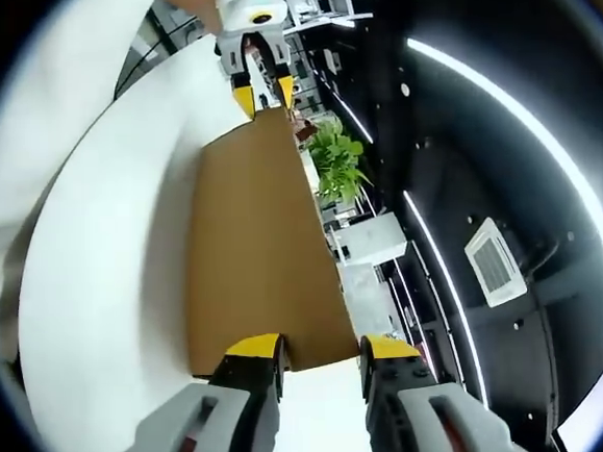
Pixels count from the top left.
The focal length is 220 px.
Q1. From this vantage point, how far off is point x=473, y=107 (meters)? Digits only.
A1. 1.561

Q2. Estimate how far from the lens point x=239, y=110 is. Measure in meters. Digits only.
A2. 0.528

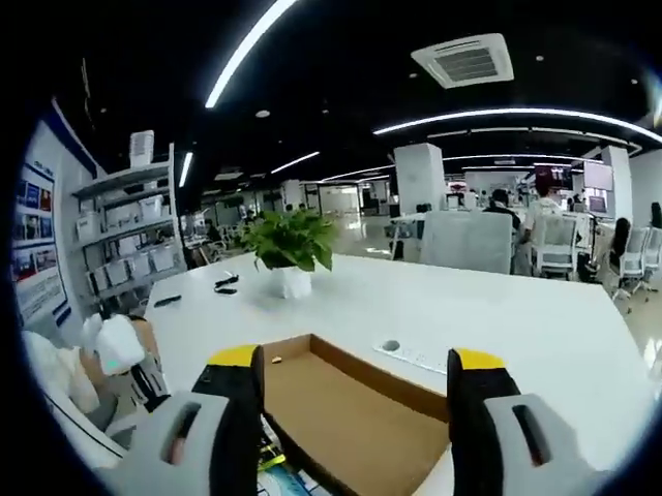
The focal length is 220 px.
Q3. From this vantage point, how far off is point x=326, y=200 (meters)? Digits only.
A3. 5.320

Q4. Estimate how far from the lens point x=464, y=163 is. Measure in meters. Digits only.
A4. 4.826

